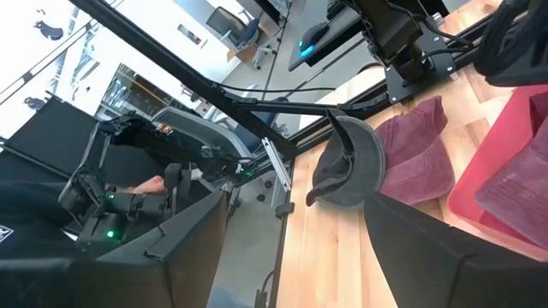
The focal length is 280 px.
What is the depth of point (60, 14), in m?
3.67
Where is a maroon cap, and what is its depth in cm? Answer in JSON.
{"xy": [419, 180], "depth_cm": 40.9}
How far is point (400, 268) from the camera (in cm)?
8.2
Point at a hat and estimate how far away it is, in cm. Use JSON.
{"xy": [348, 172], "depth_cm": 53.0}
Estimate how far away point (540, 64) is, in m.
0.18
